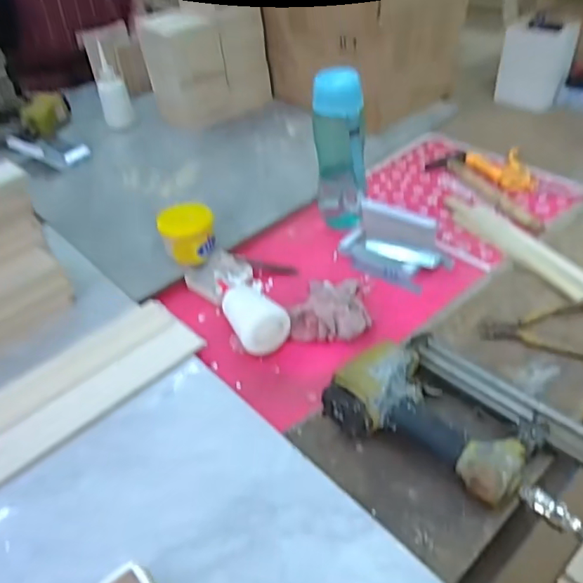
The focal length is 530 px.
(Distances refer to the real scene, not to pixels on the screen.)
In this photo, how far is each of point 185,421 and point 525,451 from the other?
1.129 ft

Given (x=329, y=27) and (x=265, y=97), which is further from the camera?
(x=265, y=97)

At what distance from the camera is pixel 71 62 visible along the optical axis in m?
1.39

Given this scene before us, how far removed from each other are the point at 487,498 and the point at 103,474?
0.37m

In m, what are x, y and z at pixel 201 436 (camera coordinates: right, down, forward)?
(-0.094, 0.152, 0.551)

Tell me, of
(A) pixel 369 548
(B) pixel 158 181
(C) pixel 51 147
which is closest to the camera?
(A) pixel 369 548

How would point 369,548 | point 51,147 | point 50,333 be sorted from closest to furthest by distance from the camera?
point 369,548 < point 50,333 < point 51,147

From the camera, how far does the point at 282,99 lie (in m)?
1.18

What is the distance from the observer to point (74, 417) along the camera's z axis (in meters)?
0.59

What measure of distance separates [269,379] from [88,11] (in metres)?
1.17

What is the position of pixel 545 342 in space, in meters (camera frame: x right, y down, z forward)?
(0.305, 0.061, 0.631)

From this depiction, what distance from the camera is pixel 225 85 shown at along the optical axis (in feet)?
3.59

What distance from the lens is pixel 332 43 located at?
995mm

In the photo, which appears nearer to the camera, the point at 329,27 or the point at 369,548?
the point at 369,548

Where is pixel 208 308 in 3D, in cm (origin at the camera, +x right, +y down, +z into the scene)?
(-11.6, 2.4, 74.2)

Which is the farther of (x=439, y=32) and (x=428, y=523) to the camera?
(x=439, y=32)

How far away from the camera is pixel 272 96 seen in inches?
46.65

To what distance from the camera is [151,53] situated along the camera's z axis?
1.02 metres

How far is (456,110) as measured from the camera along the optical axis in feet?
3.66

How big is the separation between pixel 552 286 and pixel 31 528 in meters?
0.67

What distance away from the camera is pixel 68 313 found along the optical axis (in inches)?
28.96

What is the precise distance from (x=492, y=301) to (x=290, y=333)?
274 mm

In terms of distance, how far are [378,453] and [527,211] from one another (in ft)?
1.66
